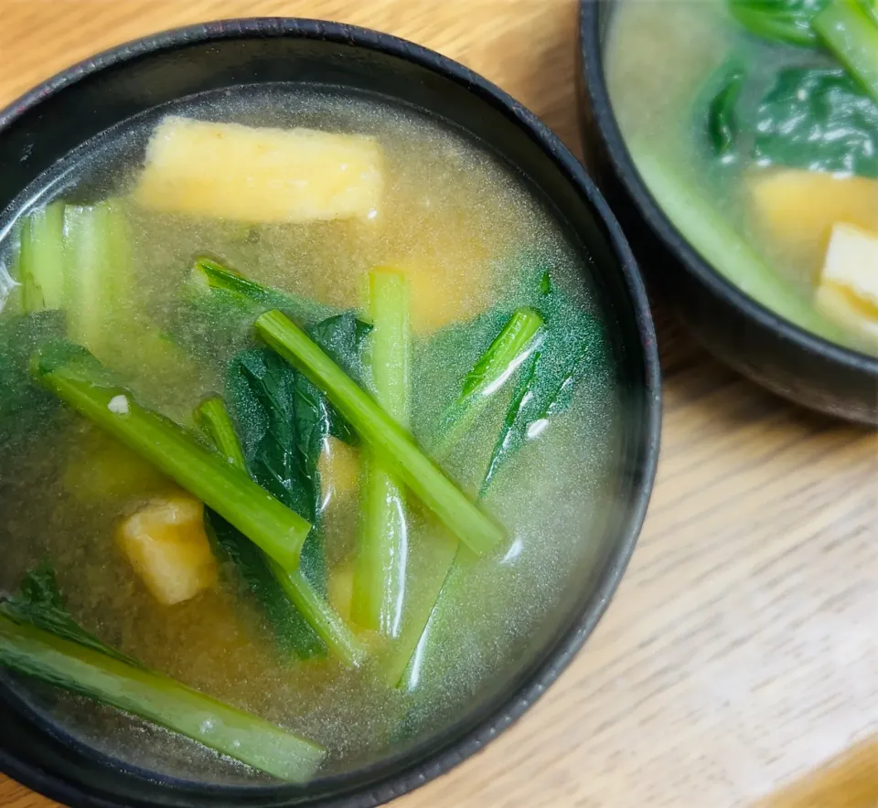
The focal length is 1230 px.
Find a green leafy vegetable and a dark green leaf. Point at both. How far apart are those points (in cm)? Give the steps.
Green leafy vegetable: at (381, 478), depth ≈ 17.6 cm
Dark green leaf: at (282, 440), depth ≈ 17.7 cm
Difference in the image plane ≈ 1.5 cm
Depth difference = 17.7 - 17.6 = 0.1 cm
Straight-line distance = √(difference in the image plane² + depth difference²) = √(1.5² + 0.1²) = 1.5 cm
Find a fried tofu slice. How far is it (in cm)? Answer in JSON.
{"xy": [261, 172], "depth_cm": 18.9}
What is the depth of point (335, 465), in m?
0.179
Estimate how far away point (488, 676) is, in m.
0.173
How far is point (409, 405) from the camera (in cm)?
18.2
